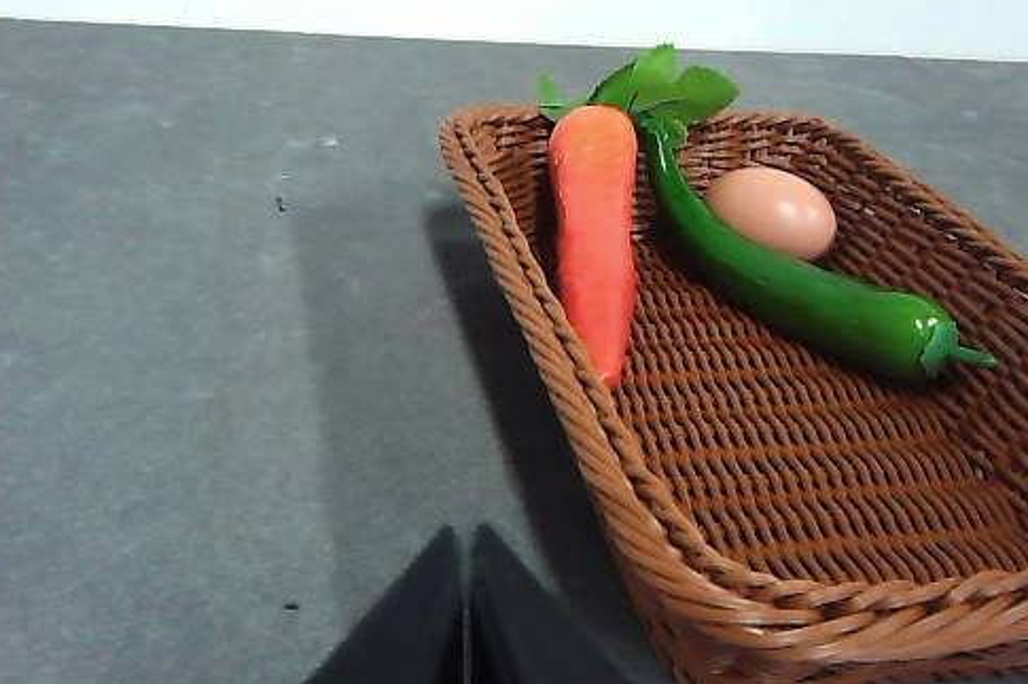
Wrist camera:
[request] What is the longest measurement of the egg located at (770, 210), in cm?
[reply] About 5.6 cm
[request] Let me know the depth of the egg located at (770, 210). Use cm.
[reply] About 41.5 cm
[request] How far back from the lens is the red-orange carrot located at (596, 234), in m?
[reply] About 0.369 m
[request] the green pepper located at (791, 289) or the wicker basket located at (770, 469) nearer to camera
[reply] The wicker basket
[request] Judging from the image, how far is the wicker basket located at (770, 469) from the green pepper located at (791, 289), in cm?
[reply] About 8.7 cm
